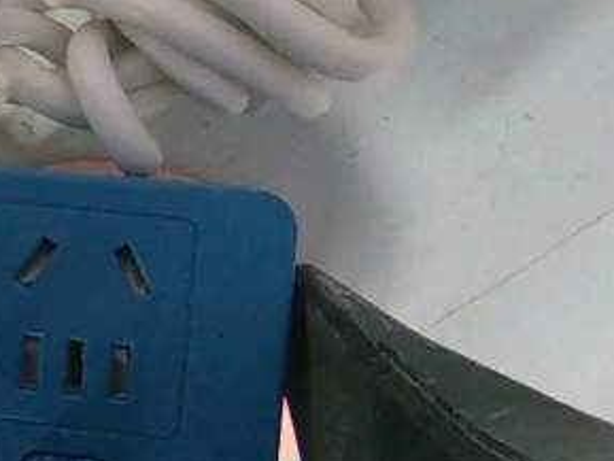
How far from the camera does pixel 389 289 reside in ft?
0.797

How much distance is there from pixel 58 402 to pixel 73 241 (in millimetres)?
23

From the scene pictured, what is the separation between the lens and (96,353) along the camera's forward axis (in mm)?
125

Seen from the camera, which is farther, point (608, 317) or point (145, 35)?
point (608, 317)

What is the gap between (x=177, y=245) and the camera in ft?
0.415

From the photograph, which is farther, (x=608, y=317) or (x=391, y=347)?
(x=608, y=317)

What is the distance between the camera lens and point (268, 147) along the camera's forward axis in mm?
214

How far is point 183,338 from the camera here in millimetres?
127

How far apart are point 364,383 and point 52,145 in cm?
11.7

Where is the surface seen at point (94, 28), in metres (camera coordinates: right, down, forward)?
(-0.037, -0.035, 0.154)

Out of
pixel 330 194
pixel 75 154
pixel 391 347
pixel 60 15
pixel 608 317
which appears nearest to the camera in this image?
pixel 391 347

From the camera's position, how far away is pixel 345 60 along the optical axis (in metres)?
0.152

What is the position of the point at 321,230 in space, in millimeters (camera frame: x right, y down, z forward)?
(2, 0, 230)

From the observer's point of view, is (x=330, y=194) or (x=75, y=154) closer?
(x=75, y=154)

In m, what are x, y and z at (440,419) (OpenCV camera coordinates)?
(0.011, 0.017, 0.089)

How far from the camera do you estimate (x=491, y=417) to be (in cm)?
8.9

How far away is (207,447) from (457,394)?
0.046 m

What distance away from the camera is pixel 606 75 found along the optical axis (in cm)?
20.8

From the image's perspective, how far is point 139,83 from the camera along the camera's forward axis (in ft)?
0.522

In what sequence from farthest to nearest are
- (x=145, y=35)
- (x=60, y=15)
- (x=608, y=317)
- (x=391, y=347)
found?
(x=608, y=317) → (x=60, y=15) → (x=145, y=35) → (x=391, y=347)

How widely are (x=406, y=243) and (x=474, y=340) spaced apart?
0.126 feet

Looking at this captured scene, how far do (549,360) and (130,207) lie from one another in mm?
164

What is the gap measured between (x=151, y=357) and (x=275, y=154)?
0.315 feet
